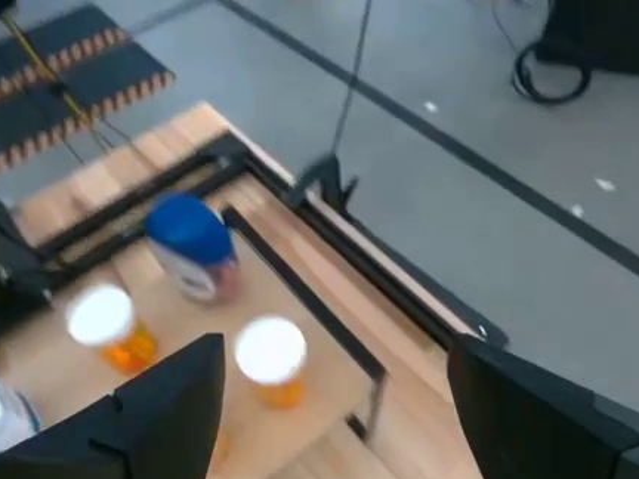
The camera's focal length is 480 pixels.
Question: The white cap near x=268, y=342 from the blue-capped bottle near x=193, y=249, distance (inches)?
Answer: 3.4 in

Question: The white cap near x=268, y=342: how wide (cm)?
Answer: 4.6 cm, roughly.

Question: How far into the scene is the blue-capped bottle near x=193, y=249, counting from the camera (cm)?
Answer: It's about 34.0 cm away.

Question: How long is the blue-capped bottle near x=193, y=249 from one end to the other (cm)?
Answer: It comes to about 9.5 cm.

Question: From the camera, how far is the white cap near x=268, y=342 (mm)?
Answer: Looks like 313 mm.

